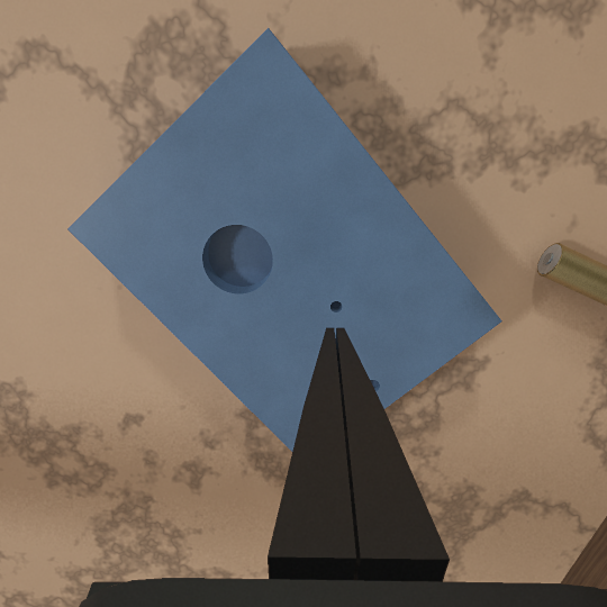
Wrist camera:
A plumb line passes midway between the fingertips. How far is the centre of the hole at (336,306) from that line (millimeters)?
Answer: ~12 millimeters.
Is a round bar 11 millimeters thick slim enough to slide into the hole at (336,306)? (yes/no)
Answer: No.
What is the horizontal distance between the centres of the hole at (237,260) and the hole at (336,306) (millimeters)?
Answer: ~56 millimeters.
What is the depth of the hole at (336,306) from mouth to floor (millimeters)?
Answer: ~7 millimeters.
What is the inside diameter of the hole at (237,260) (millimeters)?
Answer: ~36 millimeters.
